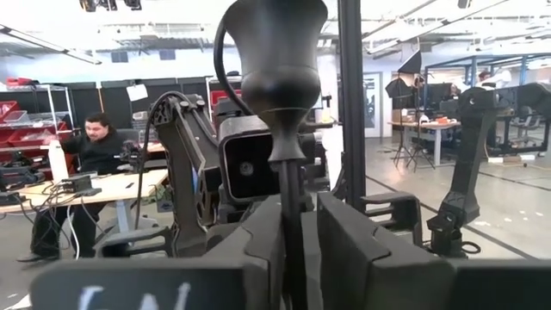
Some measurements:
Question: Of the cup located at column 275, row 52 and pixel column 349, row 185, is the latter farther from the camera? (Y/N)
Answer: Y

Question: Give me the range from the camera to the stem located at column 291, row 198. Use a full sentence.
Answer: Seen from the camera, the stem located at column 291, row 198 lies at a depth of 9.9 centimeters.

Question: Give me the range from the camera to pixel column 510, row 145. Use a full sentence.
Answer: The distance from the camera to pixel column 510, row 145 is 451.0 centimeters.

Question: What's the distance to pixel column 151, row 40 from the camera position? Use a full sentence.
Answer: From the viewpoint of this photo, pixel column 151, row 40 is 444.3 centimeters away.

Question: For the log: distance between the stem located at column 291, row 198 and pixel column 294, row 31? Use a full sentence.
Answer: Measured point to point, the stem located at column 291, row 198 and pixel column 294, row 31 are 6.0 centimeters apart.

Question: depth of pixel column 416, row 251
Use a full sentence.
Answer: The range from the camera to pixel column 416, row 251 is 6.3 centimeters.

Question: Pixel column 201, row 138 further away than pixel column 294, row 31? (Y/N)
Answer: Y

Question: what depth is pixel column 160, row 177 at
Use a full sentence.
Answer: In camera coordinates, pixel column 160, row 177 has a depth of 207.5 centimeters.

